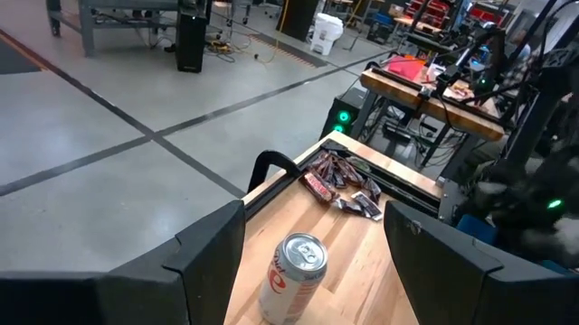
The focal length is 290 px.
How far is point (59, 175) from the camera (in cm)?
158.8
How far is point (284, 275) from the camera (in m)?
0.33
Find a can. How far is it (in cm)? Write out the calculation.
Position in the image: (298, 265)
Edges: (268, 270), (316, 289)
Span in the image = sqrt((316 - 268)^2 + (289 - 270)^2) = 52 px
Real span: about 6.0 cm
Depth = focal length * real span / span in the image = 290 * 6.0 / 52 = 33.5 cm
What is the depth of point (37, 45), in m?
2.73
